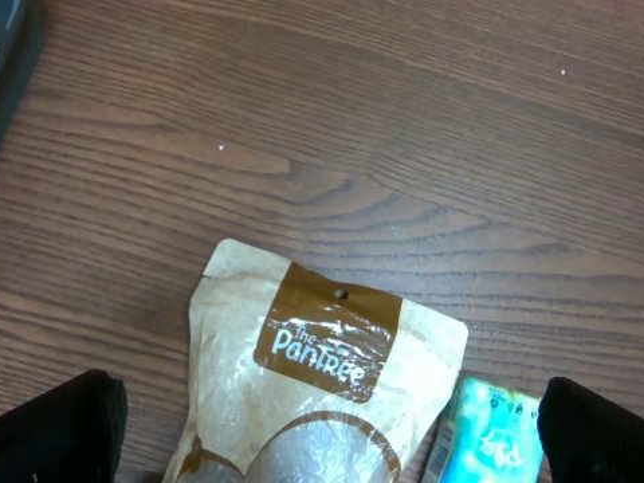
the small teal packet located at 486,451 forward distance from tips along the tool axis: 3.4 in.
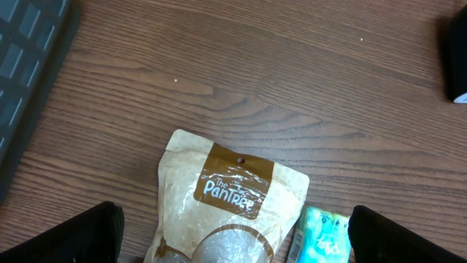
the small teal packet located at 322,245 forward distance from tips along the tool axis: 3.4 in.
